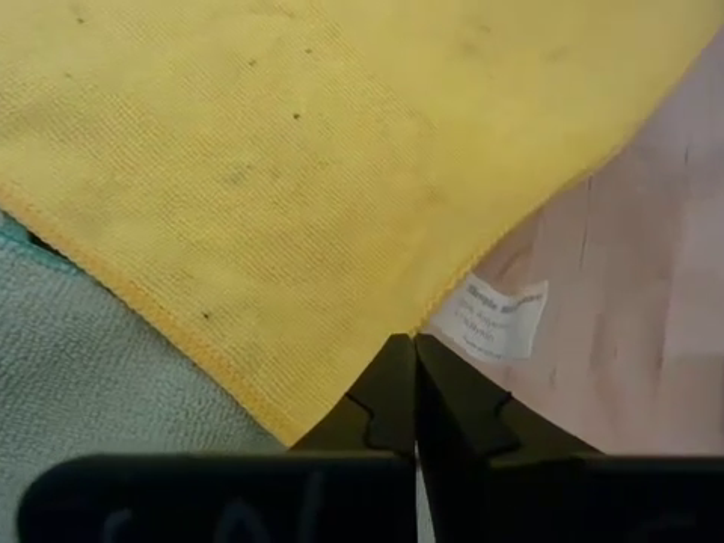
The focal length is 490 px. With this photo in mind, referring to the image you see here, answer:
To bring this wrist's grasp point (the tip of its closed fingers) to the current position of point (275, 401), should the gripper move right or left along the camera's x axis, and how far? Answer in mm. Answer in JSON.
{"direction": "left", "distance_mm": 41}

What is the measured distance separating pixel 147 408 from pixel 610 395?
196mm

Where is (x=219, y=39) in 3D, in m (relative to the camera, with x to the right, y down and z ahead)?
(-0.053, -0.087, 0.184)

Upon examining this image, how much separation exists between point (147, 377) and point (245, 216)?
6.1 centimetres

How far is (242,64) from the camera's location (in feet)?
0.607

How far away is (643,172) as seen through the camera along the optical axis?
10.64 inches

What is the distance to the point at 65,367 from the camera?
13.2 cm

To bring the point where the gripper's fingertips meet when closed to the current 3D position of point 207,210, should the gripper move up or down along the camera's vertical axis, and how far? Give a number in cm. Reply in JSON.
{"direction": "up", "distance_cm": 4.1}

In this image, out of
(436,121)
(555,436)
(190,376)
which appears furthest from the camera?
(436,121)

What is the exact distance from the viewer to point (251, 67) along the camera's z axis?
0.186 metres

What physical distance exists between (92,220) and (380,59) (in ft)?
0.446

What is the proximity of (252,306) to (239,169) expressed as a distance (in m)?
0.049

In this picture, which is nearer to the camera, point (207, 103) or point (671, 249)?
point (207, 103)

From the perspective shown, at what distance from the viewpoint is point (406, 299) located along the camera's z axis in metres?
0.189

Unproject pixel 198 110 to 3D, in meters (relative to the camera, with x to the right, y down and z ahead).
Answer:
(-0.057, -0.056, 0.172)

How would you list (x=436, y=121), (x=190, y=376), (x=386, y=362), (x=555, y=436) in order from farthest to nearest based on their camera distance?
(x=436, y=121), (x=190, y=376), (x=386, y=362), (x=555, y=436)

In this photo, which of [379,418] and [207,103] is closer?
[379,418]

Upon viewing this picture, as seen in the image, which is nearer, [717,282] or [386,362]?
[386,362]

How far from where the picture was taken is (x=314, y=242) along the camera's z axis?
17.9 cm

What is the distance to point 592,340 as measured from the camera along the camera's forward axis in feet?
0.743

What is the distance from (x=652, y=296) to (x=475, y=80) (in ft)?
0.471

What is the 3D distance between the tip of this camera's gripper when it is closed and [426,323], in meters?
0.086

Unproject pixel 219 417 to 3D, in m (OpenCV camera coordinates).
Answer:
(-0.044, 0.045, 0.150)

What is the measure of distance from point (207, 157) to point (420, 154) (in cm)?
8.8

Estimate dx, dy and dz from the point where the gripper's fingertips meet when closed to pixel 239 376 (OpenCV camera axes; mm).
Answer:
(-51, 13, 45)

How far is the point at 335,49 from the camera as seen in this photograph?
206mm

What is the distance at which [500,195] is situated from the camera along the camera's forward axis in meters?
0.220
